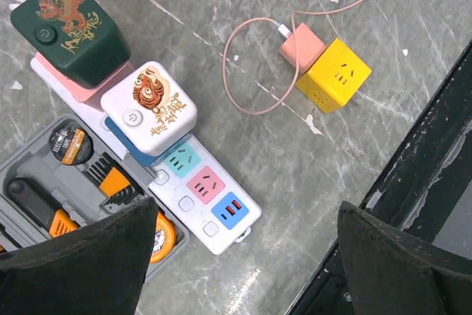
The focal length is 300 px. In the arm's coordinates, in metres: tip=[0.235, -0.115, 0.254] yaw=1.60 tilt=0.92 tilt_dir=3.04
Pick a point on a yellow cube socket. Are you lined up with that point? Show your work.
Yellow cube socket: pixel (335, 77)
Where the gripper would land if it went straight down: (225, 188)
Gap right in the image ≈ 0.124 m
Gap up in the image ≈ 0.131 m
Image right, in the arm's axes = (cos(yaw), sin(yaw)) = (cos(1.60), sin(1.60)) = (-0.029, 1.000)
Image up, in the arm's axes = (-sin(yaw), cos(yaw)) = (-1.000, -0.029)
Move = gap right · image right + gap up · image up = 0.124 · (-0.029, 1.000) + 0.131 · (-1.000, -0.029) = (-0.135, 0.120) m
Goal = tip + move = (0.235, -0.115) + (-0.135, 0.120) = (0.100, 0.005) m
Length of the move = √((-0.135)² + 0.120²) = 0.181 m
Lined up (within 0.02 m)? 0.181 ≥ 0.02, so no
